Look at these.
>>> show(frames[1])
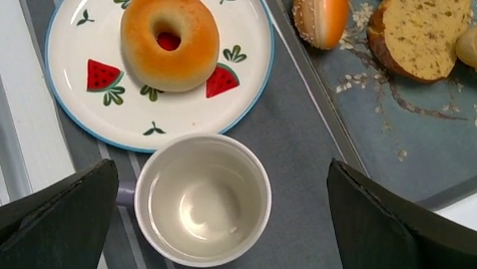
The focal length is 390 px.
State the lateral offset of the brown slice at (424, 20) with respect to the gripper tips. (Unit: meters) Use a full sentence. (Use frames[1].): Lining my fingers up with the brown slice at (424, 20) takes a sideways move of 0.176m right.
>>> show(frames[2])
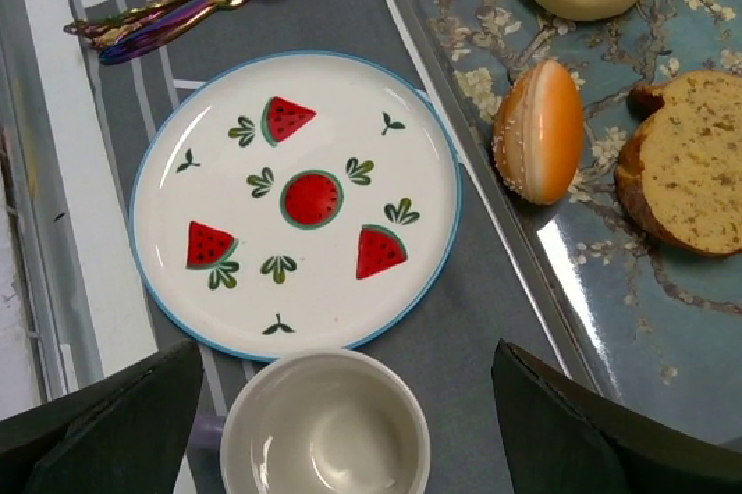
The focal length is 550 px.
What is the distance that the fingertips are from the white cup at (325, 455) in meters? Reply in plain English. Straight-line range from the fingertips to the white cup at (325, 455): 0.165m.
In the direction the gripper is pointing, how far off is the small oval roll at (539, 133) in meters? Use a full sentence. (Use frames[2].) The approach depth from the fingertips to the small oval roll at (539, 133) is about 0.171m.
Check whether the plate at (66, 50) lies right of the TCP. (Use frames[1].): No.
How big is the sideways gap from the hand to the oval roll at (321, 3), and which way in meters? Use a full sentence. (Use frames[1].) The arm's lateral step to align the jaws with the oval roll at (321, 3) is 0.075m right.
